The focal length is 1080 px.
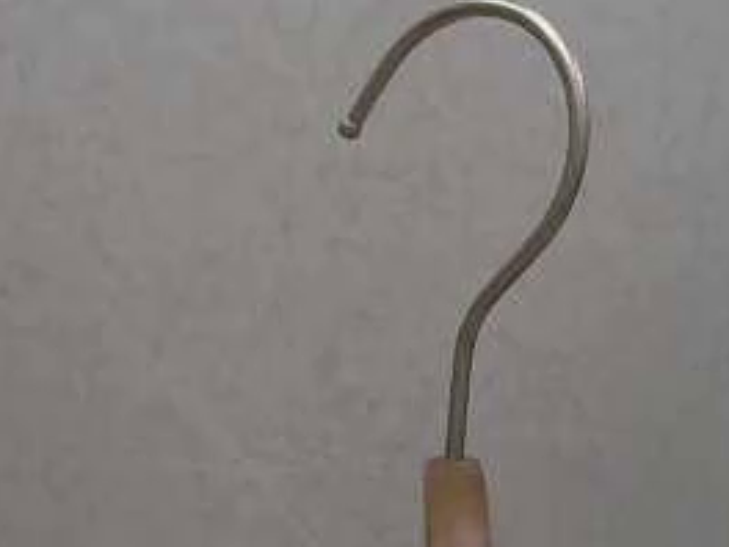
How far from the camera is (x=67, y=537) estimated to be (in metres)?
1.10

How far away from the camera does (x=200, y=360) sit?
1116mm

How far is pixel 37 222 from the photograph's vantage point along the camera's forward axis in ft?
3.71

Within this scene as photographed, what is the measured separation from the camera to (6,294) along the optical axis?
44.33 inches

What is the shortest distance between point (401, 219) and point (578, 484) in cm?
32.9

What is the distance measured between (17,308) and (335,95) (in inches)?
15.41

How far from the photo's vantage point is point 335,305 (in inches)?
44.05

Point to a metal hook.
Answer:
(578,145)

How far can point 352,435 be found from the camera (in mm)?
1107

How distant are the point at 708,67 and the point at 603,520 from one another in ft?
1.58

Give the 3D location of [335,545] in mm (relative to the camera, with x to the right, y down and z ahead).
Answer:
(-30, 281, 1096)

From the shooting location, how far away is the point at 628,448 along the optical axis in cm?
110.1

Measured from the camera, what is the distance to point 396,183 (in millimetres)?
1129

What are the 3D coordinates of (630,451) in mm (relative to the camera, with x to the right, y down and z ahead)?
(276, 185, 1100)

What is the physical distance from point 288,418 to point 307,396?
1.19 inches
